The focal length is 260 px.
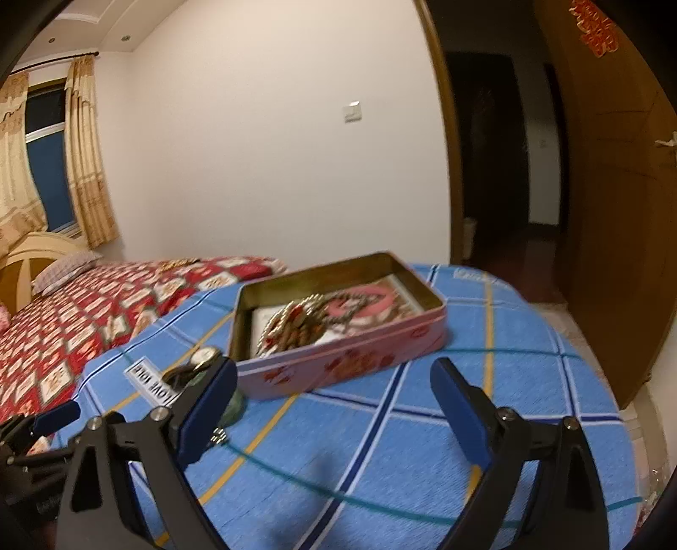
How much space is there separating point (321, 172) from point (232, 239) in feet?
2.69

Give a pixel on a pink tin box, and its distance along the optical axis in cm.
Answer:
(347, 360), 21.3 cm

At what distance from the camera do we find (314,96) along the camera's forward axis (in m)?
1.10

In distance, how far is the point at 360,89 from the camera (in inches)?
39.89

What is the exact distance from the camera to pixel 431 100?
924mm

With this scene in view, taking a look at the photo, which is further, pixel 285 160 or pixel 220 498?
pixel 285 160

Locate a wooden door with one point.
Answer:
(614, 212)

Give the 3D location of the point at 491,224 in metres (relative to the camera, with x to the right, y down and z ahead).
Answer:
(1.775, -0.715, 2.396)

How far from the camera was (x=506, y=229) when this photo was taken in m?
2.36

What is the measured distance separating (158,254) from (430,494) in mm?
2650

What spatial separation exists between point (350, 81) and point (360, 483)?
1.47 metres

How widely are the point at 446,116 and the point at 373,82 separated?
0.40 m

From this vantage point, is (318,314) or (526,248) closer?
(318,314)

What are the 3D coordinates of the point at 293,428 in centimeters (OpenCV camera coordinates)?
(-3.0, 11.1, 18.4)

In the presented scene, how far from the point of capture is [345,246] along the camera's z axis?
1464mm

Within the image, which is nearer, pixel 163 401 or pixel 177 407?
pixel 177 407

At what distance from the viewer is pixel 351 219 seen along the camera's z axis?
1.37 m

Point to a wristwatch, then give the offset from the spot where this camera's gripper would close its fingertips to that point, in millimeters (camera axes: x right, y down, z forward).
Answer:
[203, 358], offset (-146, 43, 136)

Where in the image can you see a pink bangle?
(372, 298)

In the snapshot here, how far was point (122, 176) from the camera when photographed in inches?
62.71

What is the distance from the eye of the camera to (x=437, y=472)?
0.13 m
